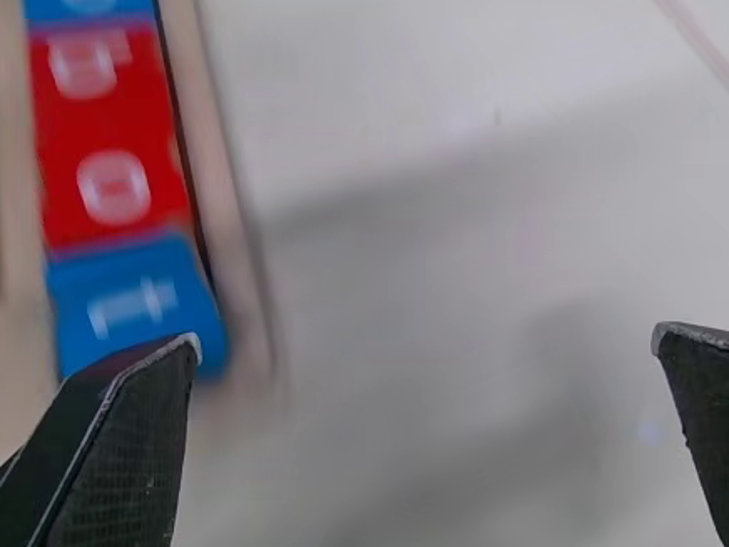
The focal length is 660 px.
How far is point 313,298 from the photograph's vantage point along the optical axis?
143 mm

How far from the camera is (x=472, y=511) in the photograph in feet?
0.417

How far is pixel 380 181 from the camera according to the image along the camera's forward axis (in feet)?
0.531

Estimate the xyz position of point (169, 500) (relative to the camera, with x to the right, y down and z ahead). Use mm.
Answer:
(-26, 30, 85)

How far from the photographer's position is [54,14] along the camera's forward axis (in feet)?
0.530

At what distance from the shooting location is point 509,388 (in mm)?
140

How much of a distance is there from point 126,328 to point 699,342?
101 millimetres

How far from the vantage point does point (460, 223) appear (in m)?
0.160

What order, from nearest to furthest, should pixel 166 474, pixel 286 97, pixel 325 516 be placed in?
pixel 166 474 → pixel 325 516 → pixel 286 97

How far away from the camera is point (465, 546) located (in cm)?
12.4

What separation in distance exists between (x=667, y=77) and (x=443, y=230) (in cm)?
9.2

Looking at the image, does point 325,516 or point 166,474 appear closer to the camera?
point 166,474

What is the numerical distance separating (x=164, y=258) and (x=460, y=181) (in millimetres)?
74

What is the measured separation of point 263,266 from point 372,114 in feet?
0.175

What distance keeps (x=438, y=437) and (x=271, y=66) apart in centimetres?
10.3

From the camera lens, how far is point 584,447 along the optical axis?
0.134 metres

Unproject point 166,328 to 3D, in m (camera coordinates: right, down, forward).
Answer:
(-0.040, 0.011, 0.131)

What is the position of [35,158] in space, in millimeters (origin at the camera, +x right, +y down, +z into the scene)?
(-73, -26, 146)

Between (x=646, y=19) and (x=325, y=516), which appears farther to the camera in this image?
(x=646, y=19)

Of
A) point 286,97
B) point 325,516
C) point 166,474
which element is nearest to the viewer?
point 166,474

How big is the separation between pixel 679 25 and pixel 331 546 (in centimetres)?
18.6

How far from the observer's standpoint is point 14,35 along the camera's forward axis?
0.160 metres

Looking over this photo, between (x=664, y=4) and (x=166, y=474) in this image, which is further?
(x=664, y=4)
